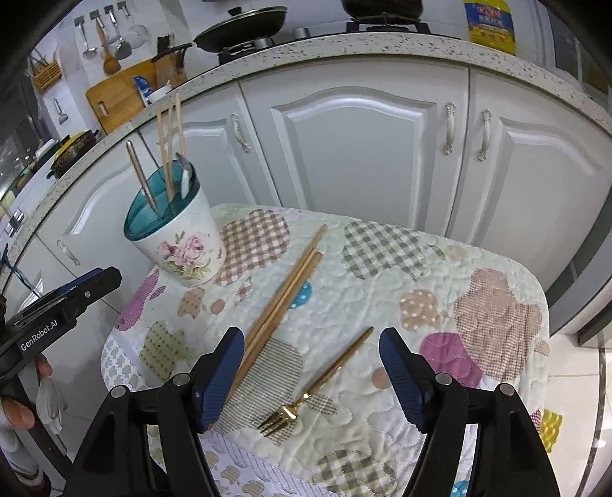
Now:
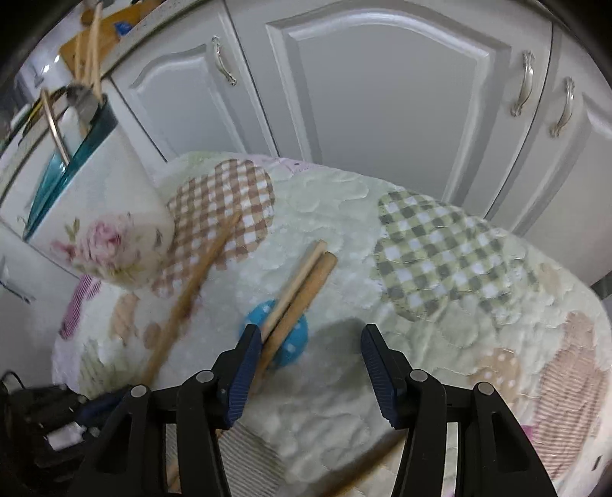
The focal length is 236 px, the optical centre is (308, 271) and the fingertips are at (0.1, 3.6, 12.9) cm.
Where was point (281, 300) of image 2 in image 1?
[296, 276]
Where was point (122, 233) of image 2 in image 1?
[204, 245]
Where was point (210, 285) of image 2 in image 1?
[257, 275]
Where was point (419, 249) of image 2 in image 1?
[366, 247]
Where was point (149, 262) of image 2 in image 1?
[213, 267]
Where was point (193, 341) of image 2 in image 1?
[248, 303]
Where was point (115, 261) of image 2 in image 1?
[196, 262]
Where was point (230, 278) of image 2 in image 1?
[268, 271]
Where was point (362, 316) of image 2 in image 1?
[337, 279]
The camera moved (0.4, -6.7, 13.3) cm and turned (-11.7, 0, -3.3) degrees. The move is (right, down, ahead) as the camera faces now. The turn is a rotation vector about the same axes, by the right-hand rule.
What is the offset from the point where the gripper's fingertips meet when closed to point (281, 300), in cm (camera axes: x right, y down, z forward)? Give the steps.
Match in image 1: (296, 276)
Lens distortion: small
Corrected for the turn = (296, 276) rotated by (11.7, 0, 3.3) degrees = (297, 227)
Shift in y = 227 - 300 = -73 px
Pixels from centre = 227 - 271 = -44 px
Depth = (focal length * move down - pixels from centre * move ahead) / shift = (236 * (-6.7) - (-44) * 13.3) / (-73) = (-1581.2 - (-585.2)) / (-73) = -996 / (-73) = 13.6 cm
Right of the camera = (x - centre x) * depth / focal length = (281 - 308) * 13.6 / 236 = -1.6 cm
Down from the camera = (y - centre y) * depth / focal length = (300 - 271) * 13.6 / 236 = 1.7 cm
Offset = (right, down, depth) - fingertips = (-1.6, 1.7, 13.6) - (0.1, 3.6, 12.9) = (-1.7, -1.9, 0.7) cm
Between the fingers? maybe
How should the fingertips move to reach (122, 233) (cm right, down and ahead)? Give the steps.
Match in image 1: (204, 245)
Lens distortion: too large to triangulate
Depth by eye: about 12.5 cm
Right of the camera: about -13.0 cm
Down from the camera: about -2.7 cm
Offset = (right, down, depth) - fingertips = (-13.0, -2.7, 12.5) - (0.1, 3.6, 12.9) = (-13.1, -6.3, -0.4) cm
Between the fingers? no
